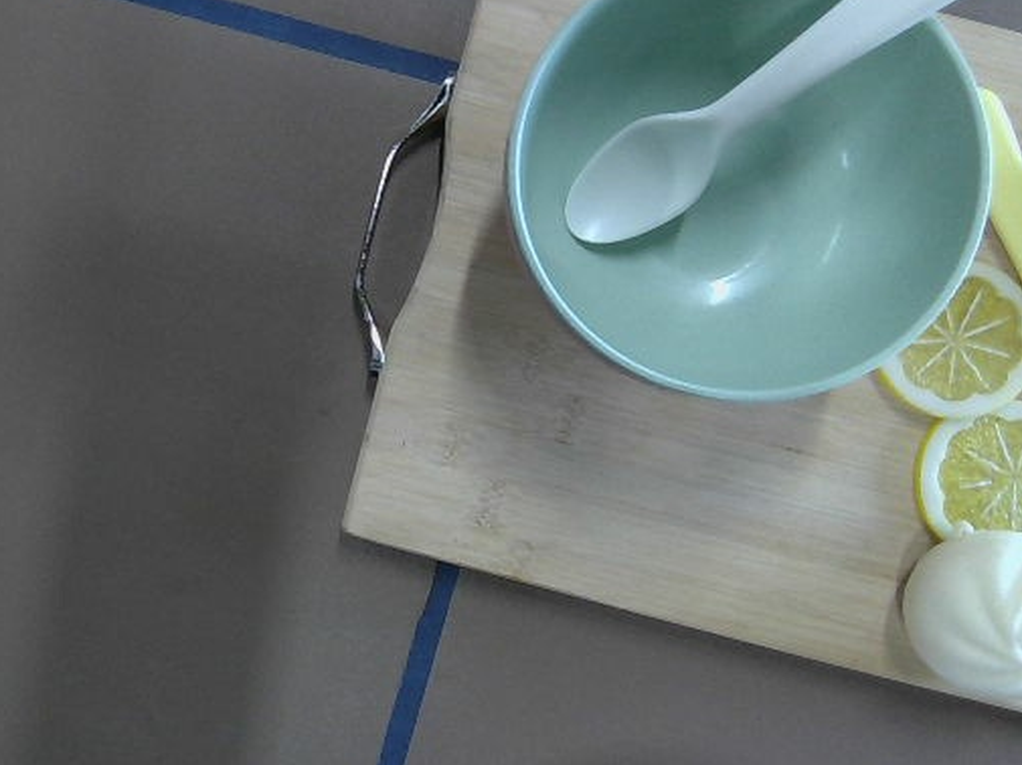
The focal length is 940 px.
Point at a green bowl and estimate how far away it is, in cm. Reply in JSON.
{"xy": [828, 241], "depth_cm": 30.9}
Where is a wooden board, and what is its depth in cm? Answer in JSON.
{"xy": [761, 525], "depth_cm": 34.4}
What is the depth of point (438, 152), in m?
0.356
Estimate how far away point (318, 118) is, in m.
0.358
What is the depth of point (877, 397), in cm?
34.4
